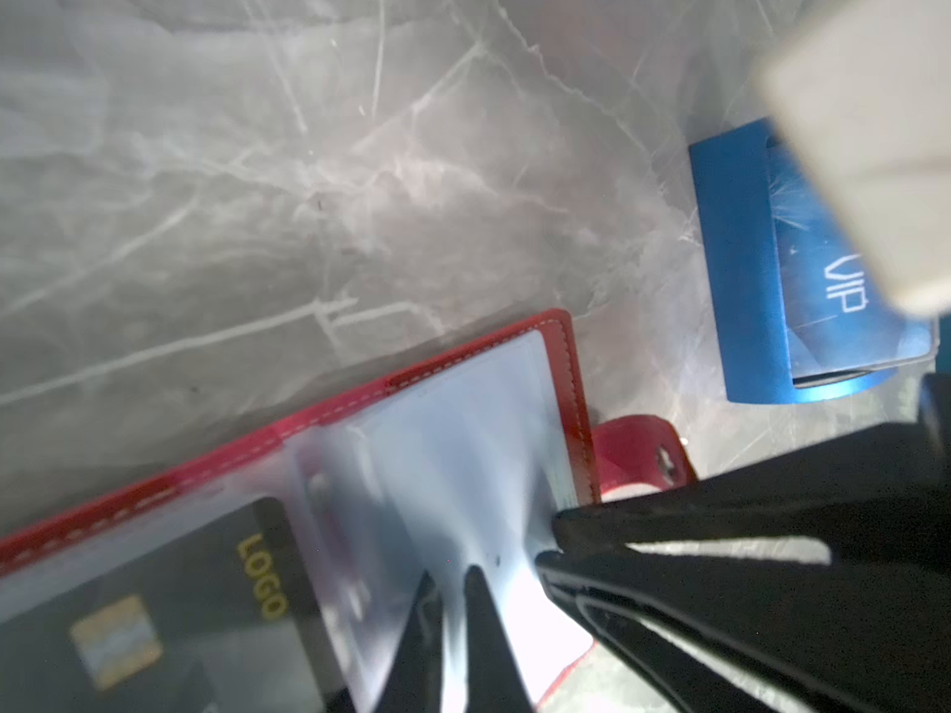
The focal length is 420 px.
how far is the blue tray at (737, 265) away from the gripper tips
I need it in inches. About 5.9 inches from the blue tray at (737, 265).
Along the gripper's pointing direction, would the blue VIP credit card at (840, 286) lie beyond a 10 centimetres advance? nope
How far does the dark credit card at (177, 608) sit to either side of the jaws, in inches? Close to 1.9 inches to the left.
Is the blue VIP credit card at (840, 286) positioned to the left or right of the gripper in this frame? Right, no doubt.
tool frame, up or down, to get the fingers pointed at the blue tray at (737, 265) Move up.
